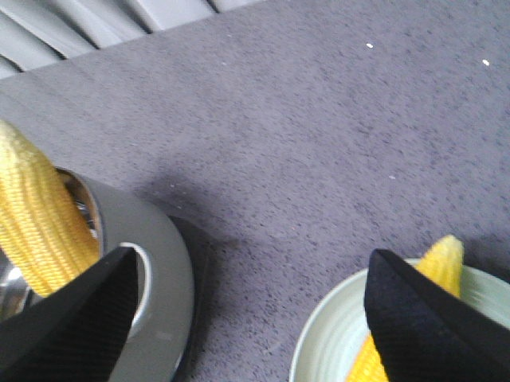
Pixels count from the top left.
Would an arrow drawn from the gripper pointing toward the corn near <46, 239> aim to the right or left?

left

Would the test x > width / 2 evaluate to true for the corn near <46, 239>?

no

